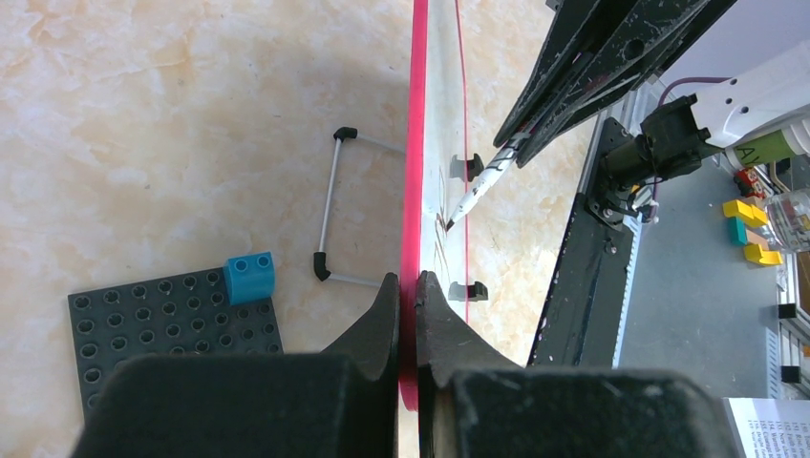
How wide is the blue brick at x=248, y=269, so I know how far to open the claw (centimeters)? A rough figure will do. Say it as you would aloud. Three centimetres.
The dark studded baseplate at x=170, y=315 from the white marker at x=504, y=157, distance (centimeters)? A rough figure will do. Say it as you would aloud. Twenty-five centimetres.
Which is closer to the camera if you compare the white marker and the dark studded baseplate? The white marker.
